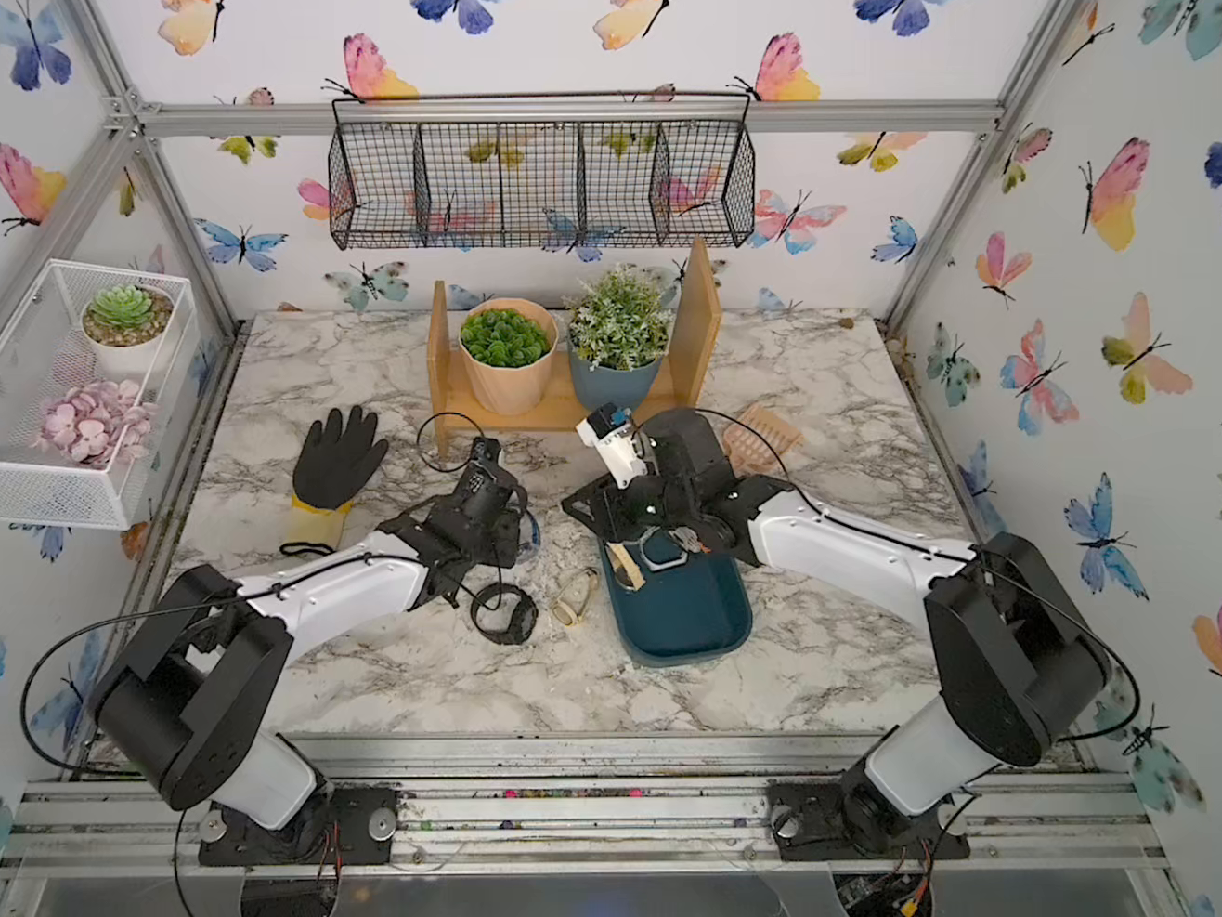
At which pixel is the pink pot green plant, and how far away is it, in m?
(508, 347), 0.930 m
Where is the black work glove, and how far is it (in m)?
(335, 452), 1.036 m
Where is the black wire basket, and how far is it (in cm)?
(683, 171), 99.6 cm
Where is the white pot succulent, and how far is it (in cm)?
(123, 328), 72.8 cm
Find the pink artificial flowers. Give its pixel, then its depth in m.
(101, 421), 0.639 m
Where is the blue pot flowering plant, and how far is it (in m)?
(618, 325), 0.902 m
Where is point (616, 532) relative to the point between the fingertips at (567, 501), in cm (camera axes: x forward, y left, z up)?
-9.9, -4.7, -1.9
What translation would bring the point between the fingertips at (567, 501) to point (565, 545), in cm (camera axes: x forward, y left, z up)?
10.1, -0.2, -7.7
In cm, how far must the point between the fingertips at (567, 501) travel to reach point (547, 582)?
13.5
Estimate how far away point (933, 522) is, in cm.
98.8
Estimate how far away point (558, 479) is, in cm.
103.5
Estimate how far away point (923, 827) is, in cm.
74.6
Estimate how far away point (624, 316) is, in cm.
90.1
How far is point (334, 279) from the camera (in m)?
1.212
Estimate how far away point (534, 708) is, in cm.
83.5
